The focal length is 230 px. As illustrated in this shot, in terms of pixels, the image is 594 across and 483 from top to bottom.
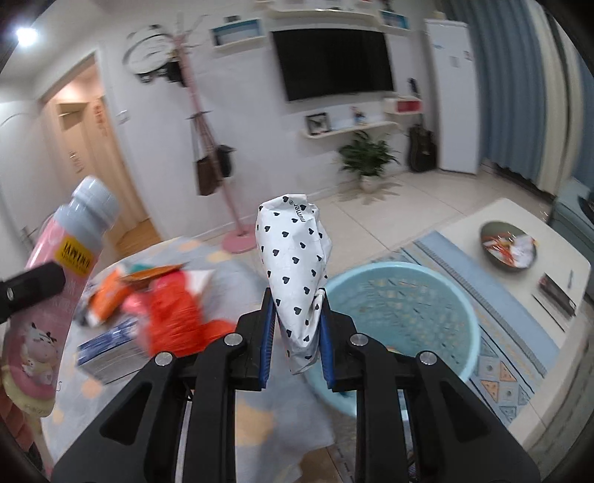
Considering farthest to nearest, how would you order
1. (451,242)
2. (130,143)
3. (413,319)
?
(130,143), (451,242), (413,319)

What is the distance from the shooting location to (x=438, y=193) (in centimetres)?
174.3

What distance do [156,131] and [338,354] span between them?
1843mm

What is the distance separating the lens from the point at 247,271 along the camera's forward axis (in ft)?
1.057

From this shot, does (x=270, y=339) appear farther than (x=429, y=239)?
No

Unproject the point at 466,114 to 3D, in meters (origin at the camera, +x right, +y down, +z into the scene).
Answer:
(1.661, -1.247, 1.517)

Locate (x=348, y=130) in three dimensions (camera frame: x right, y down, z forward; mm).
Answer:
(424, -901, 1683)

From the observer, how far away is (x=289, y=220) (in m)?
0.117

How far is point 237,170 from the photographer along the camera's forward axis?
1688 millimetres

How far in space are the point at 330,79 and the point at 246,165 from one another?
977 millimetres

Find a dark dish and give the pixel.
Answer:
[506,246]

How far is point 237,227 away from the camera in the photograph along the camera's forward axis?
1727mm

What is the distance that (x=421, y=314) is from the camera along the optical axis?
0.375 meters

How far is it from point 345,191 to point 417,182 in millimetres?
736

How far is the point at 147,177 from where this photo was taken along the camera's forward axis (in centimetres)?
146.9

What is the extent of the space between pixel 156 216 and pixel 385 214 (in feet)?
6.036

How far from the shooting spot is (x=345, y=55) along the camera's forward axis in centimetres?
136.4

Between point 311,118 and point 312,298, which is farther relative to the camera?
point 311,118
